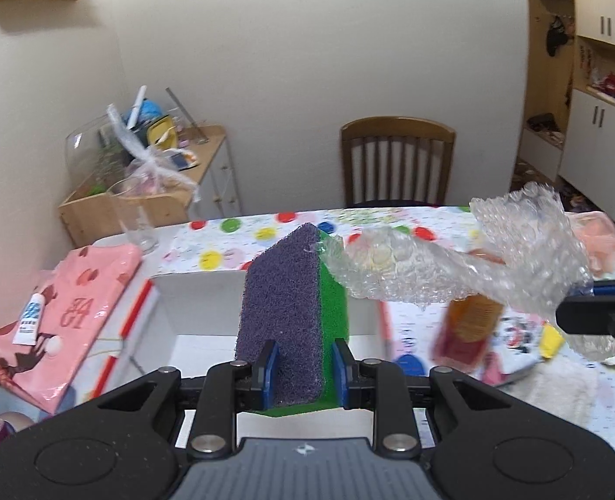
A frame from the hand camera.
In this image, the depth of the open red box seen at (203, 309) is roughly 387 mm.
Relative to the camera, the purple-and-green scouring sponge seen at (292, 316) sits at a depth of 149 mm.
The wooden chair seen at (397, 164) lies at roughly 1245 mm from the camera.
Judging by eye, the spot at (320, 99) is 1098 mm from the camera.
Looking through the camera, the pink bag seen at (63, 314) is about 449 mm away.
The camera's distance to the spot at (451, 176) is greater than its distance to the small tube seen at (31, 319) by 871 mm.
Of the spot at (346, 61) and the spot at (288, 223), the camera is closer to the spot at (288, 223).
The real-world distance between the wooden chair seen at (397, 164) and the purple-and-green scouring sponge seen at (292, 316) is approximately 1215 mm.
